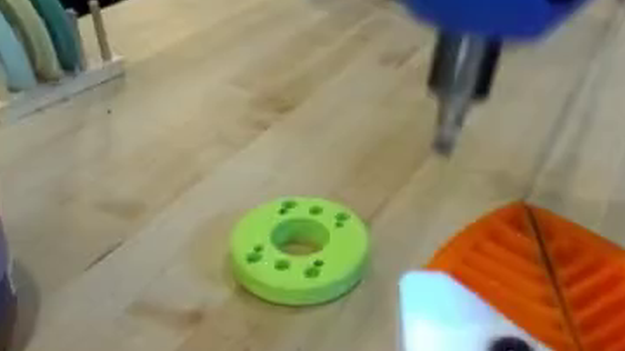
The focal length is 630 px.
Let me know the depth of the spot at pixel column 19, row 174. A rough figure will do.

The estimated depth of the spot at pixel column 19, row 174 from the camera is 50 centimeters.

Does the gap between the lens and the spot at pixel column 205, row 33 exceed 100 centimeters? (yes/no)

no

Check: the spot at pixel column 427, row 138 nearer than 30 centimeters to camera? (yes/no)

no

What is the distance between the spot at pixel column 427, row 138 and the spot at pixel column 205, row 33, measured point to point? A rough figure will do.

The actual distance between the spot at pixel column 427, row 138 and the spot at pixel column 205, row 33 is close to 30 centimeters.

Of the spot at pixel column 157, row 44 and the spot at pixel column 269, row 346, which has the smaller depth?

Of the spot at pixel column 157, row 44 and the spot at pixel column 269, row 346, the lower depth value goes to the spot at pixel column 269, row 346.

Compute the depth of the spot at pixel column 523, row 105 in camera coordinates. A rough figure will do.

The spot at pixel column 523, row 105 is at a depth of 60 centimeters.

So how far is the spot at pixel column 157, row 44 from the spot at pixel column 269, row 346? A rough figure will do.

The straight-line distance between the spot at pixel column 157, row 44 and the spot at pixel column 269, row 346 is 43 centimeters.

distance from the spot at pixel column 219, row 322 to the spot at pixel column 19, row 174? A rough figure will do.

As the crow flies, the spot at pixel column 219, row 322 to the spot at pixel column 19, row 174 is 22 centimeters.

